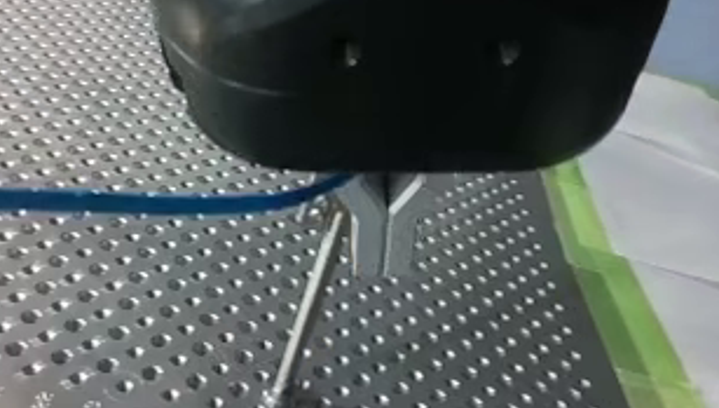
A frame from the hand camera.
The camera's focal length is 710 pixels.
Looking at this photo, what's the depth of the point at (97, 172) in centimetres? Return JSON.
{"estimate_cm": 42.6}
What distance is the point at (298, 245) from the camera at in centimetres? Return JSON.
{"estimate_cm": 42.5}
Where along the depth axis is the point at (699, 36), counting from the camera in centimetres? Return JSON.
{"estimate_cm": 104.4}
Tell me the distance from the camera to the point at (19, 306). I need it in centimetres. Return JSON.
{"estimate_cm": 32.8}
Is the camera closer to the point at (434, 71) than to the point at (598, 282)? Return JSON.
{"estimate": true}
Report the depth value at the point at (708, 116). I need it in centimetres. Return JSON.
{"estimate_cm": 87.5}
